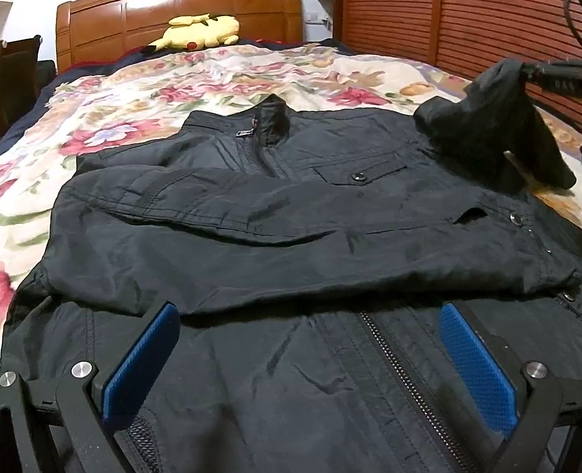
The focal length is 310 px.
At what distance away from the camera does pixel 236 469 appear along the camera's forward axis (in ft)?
0.358

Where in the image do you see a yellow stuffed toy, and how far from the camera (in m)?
[197,29], 1.180 m

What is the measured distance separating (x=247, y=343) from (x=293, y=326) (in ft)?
0.095

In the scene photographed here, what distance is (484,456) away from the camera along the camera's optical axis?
3.73 inches

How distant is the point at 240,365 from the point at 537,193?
1.226ft

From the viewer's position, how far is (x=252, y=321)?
7.21 inches

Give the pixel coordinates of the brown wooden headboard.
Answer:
(179, 10)

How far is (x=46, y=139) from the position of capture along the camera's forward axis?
1.738 feet

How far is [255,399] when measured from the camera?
141mm

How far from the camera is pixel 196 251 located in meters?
0.225

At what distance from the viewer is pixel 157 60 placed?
3.604 feet

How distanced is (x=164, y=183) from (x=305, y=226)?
0.137 metres

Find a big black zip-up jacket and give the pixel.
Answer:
[316,242]

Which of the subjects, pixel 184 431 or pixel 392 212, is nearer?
pixel 184 431

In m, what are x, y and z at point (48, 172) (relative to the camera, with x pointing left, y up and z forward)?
(0.385, 0.093, 0.376)

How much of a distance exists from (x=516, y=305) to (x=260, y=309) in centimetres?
17.1

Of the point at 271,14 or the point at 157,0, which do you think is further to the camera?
the point at 271,14

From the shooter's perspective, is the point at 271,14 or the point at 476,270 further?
the point at 271,14

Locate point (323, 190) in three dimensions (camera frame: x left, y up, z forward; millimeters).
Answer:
(-30, 42, 289)

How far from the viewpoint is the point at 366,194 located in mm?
290
